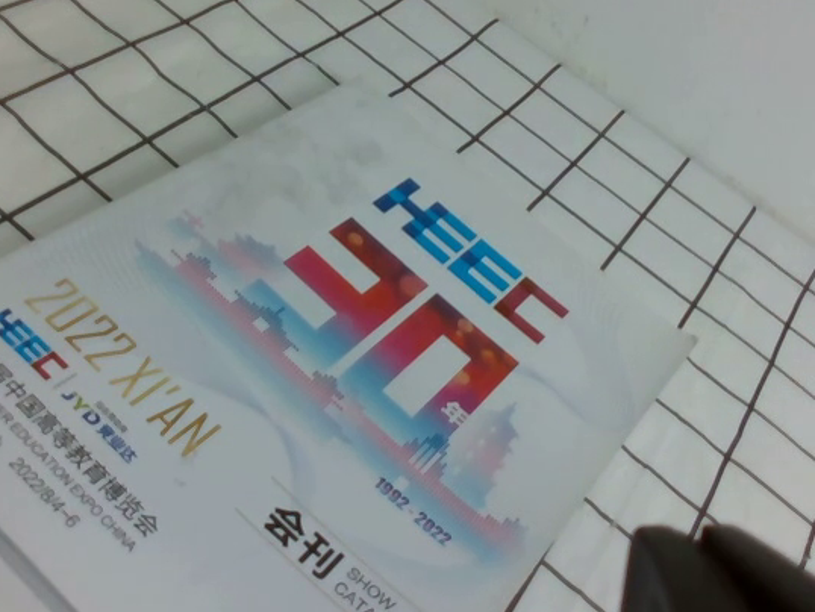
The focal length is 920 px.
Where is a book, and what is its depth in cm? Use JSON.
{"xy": [287, 403], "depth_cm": 34.4}
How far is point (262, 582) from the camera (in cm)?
30.1
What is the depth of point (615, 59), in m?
0.54
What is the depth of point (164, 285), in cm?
35.5
